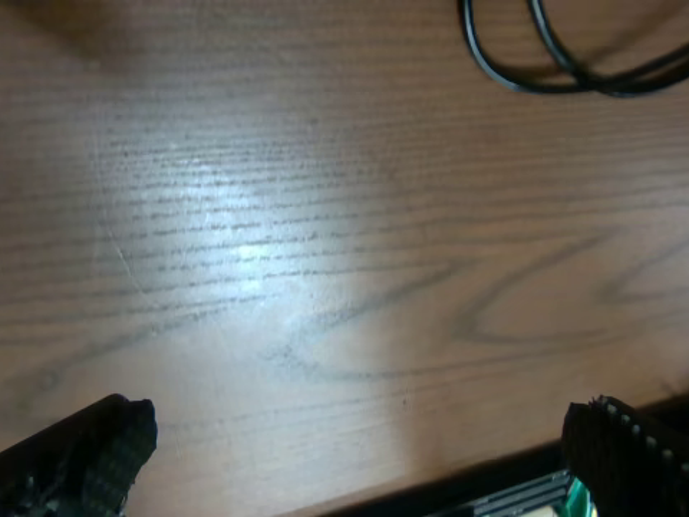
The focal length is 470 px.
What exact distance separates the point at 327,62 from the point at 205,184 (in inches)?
2.25

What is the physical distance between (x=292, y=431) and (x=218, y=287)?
4.20 inches

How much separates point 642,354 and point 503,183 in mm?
212

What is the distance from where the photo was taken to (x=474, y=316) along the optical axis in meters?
0.24

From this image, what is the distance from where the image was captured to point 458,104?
0.557 feet

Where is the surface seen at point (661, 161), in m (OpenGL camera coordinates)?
(0.152, 0.047, -0.217)

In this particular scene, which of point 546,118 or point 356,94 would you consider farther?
point 546,118

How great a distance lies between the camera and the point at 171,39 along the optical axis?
13.3cm

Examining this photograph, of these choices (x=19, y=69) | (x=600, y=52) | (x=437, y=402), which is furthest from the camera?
(x=437, y=402)

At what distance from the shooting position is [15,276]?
159 mm

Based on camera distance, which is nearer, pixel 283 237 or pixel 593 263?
pixel 283 237

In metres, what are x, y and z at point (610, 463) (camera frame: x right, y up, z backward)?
(0.051, -0.040, -0.087)

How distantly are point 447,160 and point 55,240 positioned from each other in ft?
0.47

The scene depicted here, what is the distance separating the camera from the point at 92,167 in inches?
5.78

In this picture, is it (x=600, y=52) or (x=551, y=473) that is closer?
(x=600, y=52)

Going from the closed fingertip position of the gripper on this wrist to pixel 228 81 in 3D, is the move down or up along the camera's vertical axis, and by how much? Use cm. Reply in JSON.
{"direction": "up", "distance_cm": 8.8}

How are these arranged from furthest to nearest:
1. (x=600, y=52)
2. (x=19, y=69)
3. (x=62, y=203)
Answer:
(x=600, y=52) > (x=62, y=203) > (x=19, y=69)

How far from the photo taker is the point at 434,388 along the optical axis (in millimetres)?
267

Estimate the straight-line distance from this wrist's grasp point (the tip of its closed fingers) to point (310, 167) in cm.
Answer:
9.9

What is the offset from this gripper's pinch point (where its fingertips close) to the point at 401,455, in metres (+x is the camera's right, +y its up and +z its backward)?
(0.034, -0.094, -0.205)

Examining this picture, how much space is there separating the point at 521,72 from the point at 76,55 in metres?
0.14

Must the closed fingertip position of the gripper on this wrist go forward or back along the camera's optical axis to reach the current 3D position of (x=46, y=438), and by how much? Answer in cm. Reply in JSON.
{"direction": "back", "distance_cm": 2.0}

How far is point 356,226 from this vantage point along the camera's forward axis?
18.8cm

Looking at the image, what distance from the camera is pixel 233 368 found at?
0.21m

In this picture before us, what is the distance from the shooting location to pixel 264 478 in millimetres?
270

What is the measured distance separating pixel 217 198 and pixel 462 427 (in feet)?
0.74

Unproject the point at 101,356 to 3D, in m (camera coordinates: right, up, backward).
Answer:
(-0.097, -0.039, -0.188)
